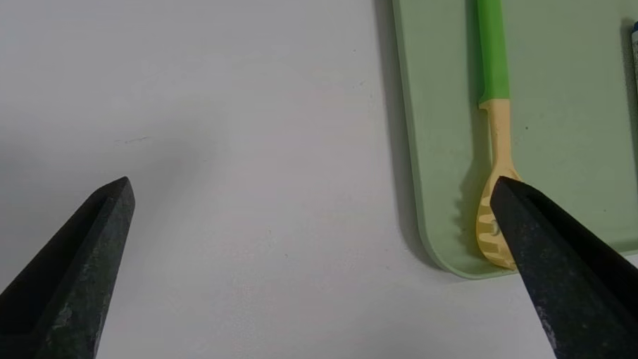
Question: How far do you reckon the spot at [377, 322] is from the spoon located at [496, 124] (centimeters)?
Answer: Roughly 13.3 centimeters in a straight line.

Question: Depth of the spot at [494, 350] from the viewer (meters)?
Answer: About 0.280 meters.

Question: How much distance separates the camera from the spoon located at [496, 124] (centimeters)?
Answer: Roughly 27.7 centimeters from the viewpoint.

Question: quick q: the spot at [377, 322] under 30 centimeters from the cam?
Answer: yep

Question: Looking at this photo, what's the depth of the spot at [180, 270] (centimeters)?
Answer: 22.5 centimeters from the camera.

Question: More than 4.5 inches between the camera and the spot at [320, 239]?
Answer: yep

